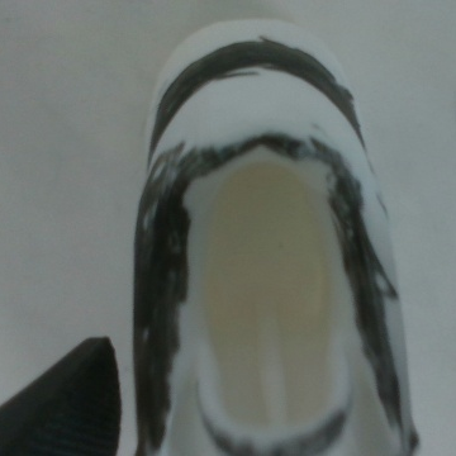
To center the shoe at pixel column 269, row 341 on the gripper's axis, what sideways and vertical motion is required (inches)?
0.2 in left and 0.7 in up, then it's aligned.
